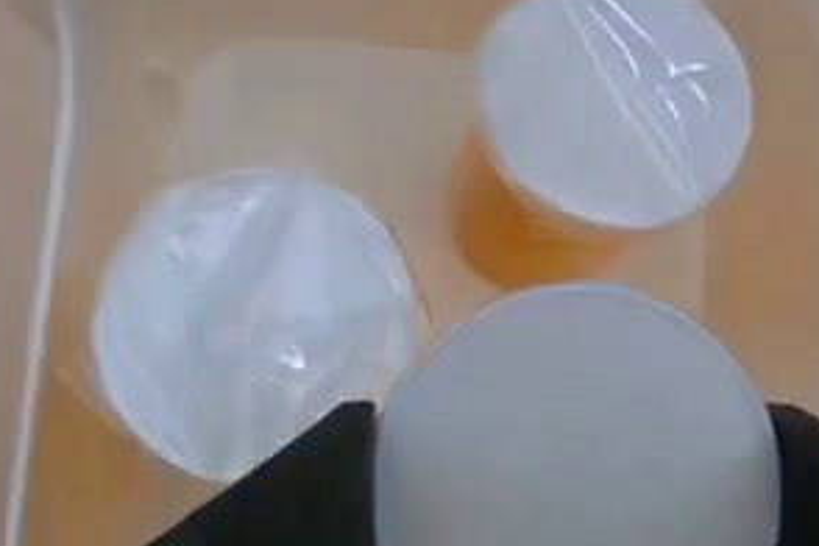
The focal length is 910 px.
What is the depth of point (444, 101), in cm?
21.6
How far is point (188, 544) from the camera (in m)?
0.068
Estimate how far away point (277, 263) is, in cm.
13.1
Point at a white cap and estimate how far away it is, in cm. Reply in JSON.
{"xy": [611, 62], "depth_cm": 14.6}
